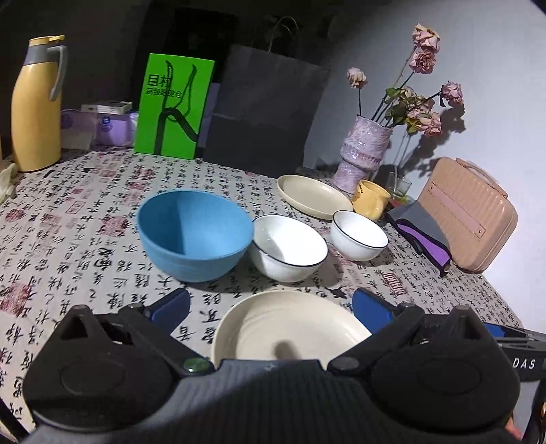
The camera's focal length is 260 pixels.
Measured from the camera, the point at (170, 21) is 303.6 cm away.
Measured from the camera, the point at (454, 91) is 52.6 cm away.
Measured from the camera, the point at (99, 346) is 5.5 cm away.
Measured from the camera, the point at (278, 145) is 66.1 cm away.
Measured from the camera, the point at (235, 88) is 58.2 cm away.
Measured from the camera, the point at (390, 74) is 110.2 cm away.
